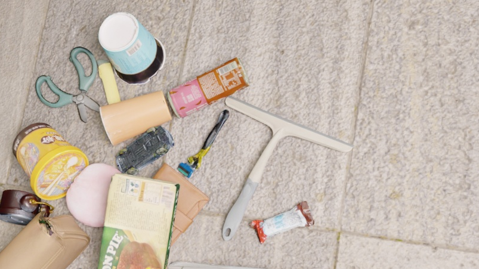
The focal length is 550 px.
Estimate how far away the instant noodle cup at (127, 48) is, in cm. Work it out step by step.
Opposite edges: (102, 22), (155, 74)
Actual size across the view ≈ 14.2 cm
Apparent size = √((155 - 102)² + (74 - 22)²) = 74 px
Distance from the camera = focal length · actual size / apparent size = 550 · 14.2 / 74 = 105.5 cm
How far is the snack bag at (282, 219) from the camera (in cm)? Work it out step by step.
Opposite edges: (256, 232), (310, 211)
Actual size across the view ≈ 10.0 cm
Apparent size = √((310 - 256)² + (232 - 211)²) = 58 px
Distance from the camera = focal length · actual size / apparent size = 550 · 10.0 / 58 = 94.8 cm
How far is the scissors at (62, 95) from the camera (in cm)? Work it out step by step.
Opposite edges: (82, 47), (83, 122)
Actual size across the view ≈ 15.4 cm
Apparent size = √((83 - 82)² + (122 - 47)²) = 75 px
Distance from the camera = focal length · actual size / apparent size = 550 · 15.4 / 75 = 112.9 cm
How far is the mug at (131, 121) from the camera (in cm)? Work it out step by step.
Opposite edges: (103, 127), (167, 104)
Actual size across the view ≈ 12.9 cm
Apparent size = √((167 - 103)² + (127 - 104)²) = 68 px
Distance from the camera = focal length · actual size / apparent size = 550 · 12.9 / 68 = 104.3 cm
